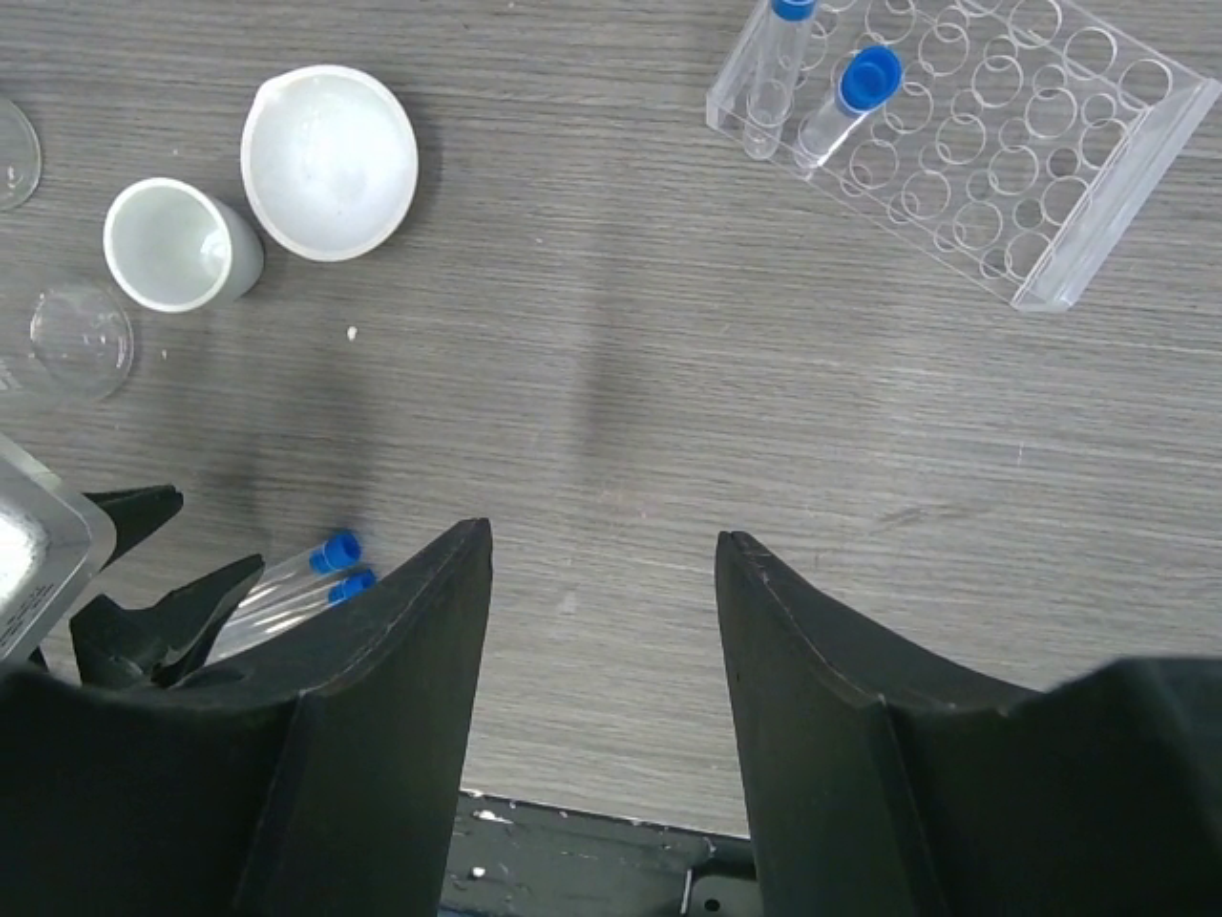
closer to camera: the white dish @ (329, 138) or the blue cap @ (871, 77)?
the blue cap
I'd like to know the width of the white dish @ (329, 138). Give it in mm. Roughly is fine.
roughly 64 mm
